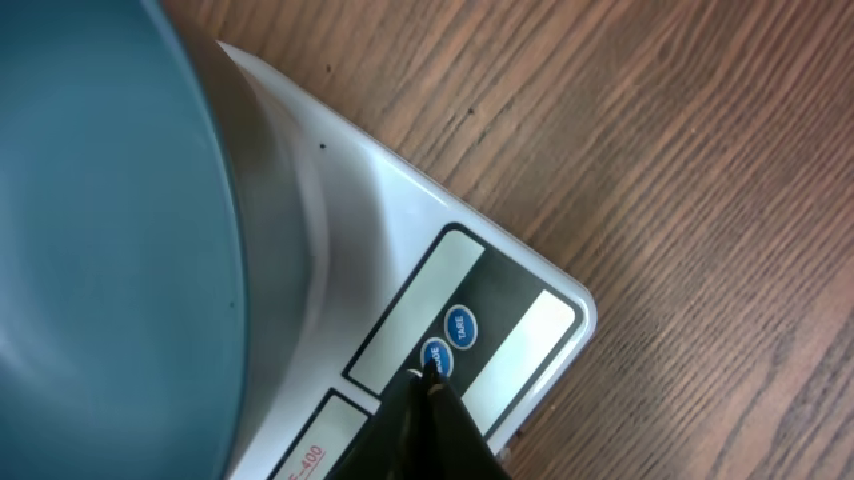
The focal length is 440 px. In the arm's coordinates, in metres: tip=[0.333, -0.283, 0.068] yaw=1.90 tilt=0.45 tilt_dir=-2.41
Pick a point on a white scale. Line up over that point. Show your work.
White scale: at (387, 218)
Where the gripper would land: (454, 333)
Gap right in the picture ≈ -0.023 m
Gap up in the picture ≈ 0.038 m
Picture right, in the arm's axes = (cos(yaw), sin(yaw)) = (cos(1.90), sin(1.90)) = (-0.323, 0.946)
Picture up, in the arm's axes = (-sin(yaw), cos(yaw)) = (-0.946, -0.323)
Move = gap right · picture right + gap up · picture up = -0.023 · (-0.323, 0.946) + 0.038 · (-0.946, -0.323) = (-0.029, -0.034) m
Target = tip + move = (0.333, -0.283) + (-0.029, -0.034) = (0.304, -0.317) m
Length of the move = √((-0.029)² + (-0.034)²) = 0.045 m
Already lined up (within 0.02 m)? 0.045 ≥ 0.02, so no
